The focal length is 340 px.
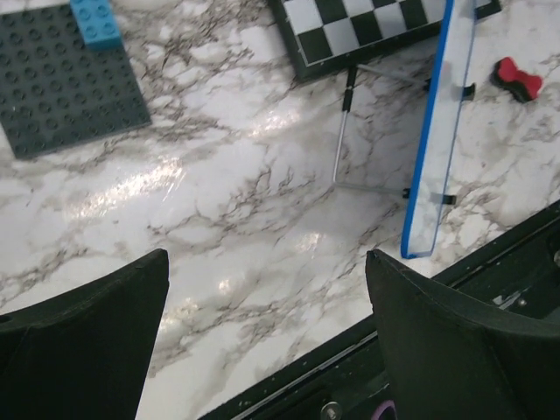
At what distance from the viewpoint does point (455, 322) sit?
0.074 metres

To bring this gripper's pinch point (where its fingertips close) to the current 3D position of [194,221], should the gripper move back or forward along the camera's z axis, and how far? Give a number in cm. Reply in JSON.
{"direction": "forward", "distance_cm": 22.6}

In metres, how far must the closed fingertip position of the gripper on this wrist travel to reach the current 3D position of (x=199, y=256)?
0.247

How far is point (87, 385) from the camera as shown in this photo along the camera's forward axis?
87 mm

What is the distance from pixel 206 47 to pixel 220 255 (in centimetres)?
22.9

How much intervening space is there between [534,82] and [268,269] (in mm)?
456

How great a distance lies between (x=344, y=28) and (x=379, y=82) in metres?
0.080

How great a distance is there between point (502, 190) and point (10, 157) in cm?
61.0

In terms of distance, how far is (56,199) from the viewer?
1.103 feet

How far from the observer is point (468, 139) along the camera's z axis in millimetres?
477

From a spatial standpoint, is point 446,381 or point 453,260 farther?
point 453,260

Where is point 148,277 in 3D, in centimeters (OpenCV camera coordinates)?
(-4.9, 2.3, 12.4)

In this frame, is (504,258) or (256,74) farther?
(504,258)

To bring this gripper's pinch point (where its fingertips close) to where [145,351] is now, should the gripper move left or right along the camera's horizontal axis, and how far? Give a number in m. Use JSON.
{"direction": "left", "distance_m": 0.043}

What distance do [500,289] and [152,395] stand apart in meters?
0.495

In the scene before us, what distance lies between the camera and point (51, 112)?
0.325m

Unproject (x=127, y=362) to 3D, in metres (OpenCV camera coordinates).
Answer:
(-0.049, 0.047, 0.108)

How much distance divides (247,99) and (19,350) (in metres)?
0.357

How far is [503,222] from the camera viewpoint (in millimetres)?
502

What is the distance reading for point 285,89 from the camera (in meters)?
0.399

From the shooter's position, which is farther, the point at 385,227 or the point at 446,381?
the point at 385,227

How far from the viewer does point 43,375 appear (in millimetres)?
71

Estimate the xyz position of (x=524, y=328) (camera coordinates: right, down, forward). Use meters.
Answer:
(0.048, 0.022, 0.067)

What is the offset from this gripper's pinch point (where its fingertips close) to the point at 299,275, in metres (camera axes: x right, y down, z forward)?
(0.027, 0.055, 0.264)

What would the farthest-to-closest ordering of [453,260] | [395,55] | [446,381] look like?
[453,260] > [395,55] > [446,381]

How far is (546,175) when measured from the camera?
1.714 ft

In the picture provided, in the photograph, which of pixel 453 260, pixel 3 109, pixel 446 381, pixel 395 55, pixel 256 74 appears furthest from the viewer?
pixel 453 260
